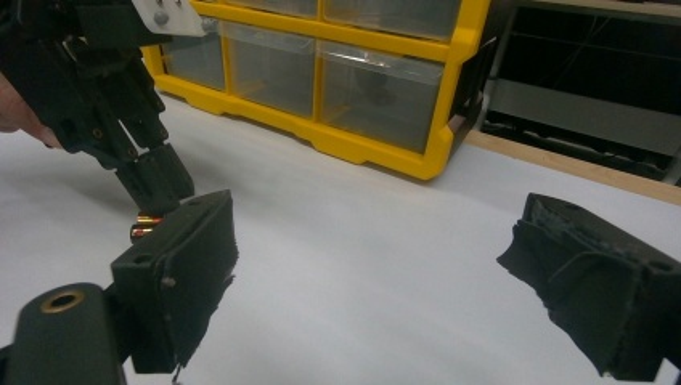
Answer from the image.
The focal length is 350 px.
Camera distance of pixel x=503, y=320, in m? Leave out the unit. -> 0.203
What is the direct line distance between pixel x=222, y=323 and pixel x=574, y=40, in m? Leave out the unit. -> 1.641
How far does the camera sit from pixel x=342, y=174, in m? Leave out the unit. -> 0.324
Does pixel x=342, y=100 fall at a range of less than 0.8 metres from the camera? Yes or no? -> Yes.
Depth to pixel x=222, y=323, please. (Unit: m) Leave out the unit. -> 0.189
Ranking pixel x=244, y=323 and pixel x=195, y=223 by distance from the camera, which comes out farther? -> pixel x=244, y=323
